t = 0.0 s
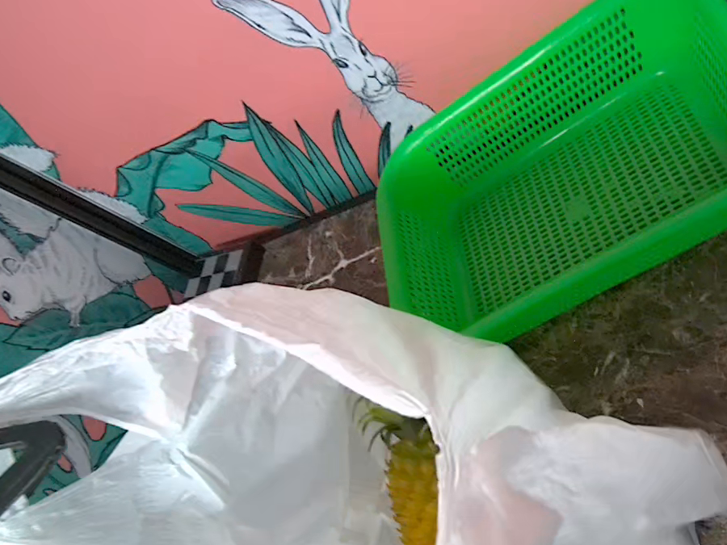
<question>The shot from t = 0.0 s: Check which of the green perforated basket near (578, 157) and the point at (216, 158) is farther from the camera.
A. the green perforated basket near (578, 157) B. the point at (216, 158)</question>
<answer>B. the point at (216, 158)</answer>
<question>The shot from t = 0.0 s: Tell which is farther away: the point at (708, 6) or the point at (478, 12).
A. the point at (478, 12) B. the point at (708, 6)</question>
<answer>A. the point at (478, 12)</answer>
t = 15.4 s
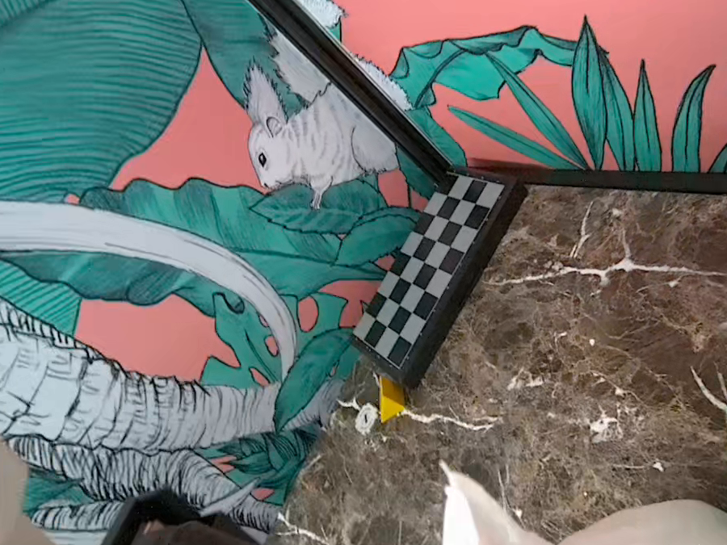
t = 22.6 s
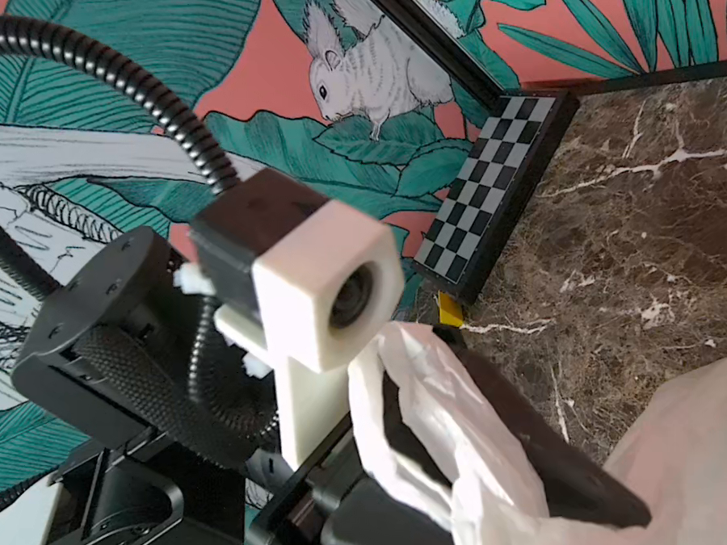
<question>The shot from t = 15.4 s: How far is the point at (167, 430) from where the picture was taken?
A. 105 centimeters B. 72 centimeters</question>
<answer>B. 72 centimeters</answer>
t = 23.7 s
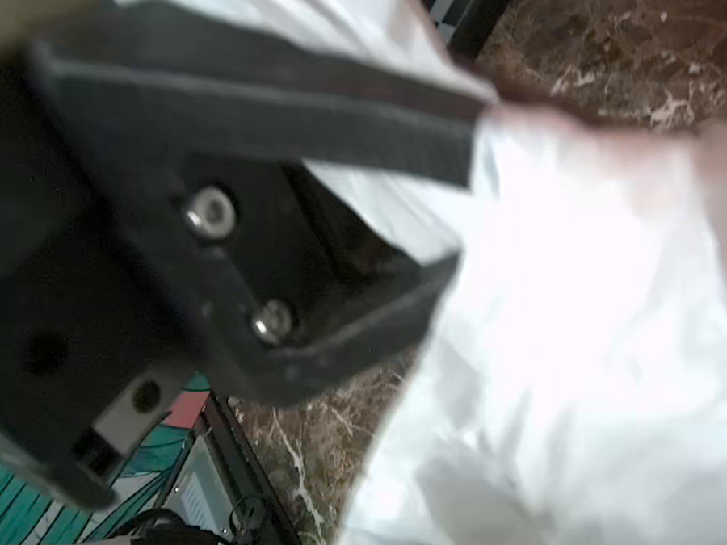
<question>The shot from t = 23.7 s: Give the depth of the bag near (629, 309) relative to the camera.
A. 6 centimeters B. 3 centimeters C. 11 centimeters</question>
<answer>A. 6 centimeters</answer>
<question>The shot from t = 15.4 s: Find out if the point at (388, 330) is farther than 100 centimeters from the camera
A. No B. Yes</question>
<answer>A. No</answer>
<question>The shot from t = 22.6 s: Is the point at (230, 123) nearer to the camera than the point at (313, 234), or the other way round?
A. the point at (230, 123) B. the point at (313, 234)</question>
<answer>B. the point at (313, 234)</answer>
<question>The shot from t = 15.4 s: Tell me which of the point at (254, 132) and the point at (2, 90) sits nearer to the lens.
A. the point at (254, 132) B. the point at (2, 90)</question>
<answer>B. the point at (2, 90)</answer>
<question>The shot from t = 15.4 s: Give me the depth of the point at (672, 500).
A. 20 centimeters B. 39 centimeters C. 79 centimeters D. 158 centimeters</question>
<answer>B. 39 centimeters</answer>
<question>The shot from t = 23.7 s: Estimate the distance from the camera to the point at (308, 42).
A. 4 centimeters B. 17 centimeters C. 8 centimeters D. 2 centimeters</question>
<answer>C. 8 centimeters</answer>
